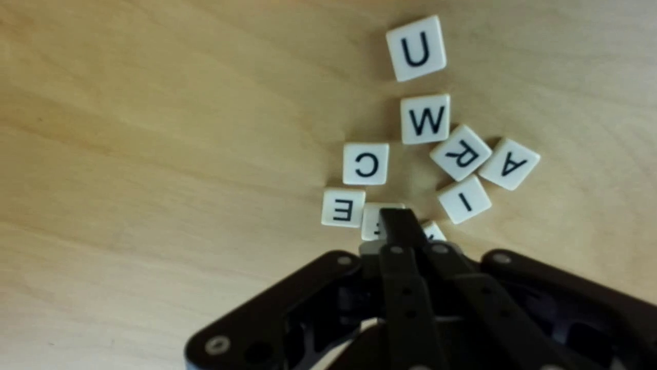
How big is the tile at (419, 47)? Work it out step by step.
True span ≈ 1.9 cm
Endpoints: (391, 56), (443, 41)
Span in pixels = √((443 - 391)² + (56 - 41)²) = 54 px
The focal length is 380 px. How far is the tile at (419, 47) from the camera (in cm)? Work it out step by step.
Depth = focal length · true span / span in pixels = 380 · 1.9 / 54 = 13.4 cm
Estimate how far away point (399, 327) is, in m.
0.08
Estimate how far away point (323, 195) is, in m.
0.17
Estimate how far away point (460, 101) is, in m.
0.15
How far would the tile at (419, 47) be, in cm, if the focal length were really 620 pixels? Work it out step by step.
Depth = focal length · true span / span in pixels = 620 · 1.9 / 54 = 21.8 cm
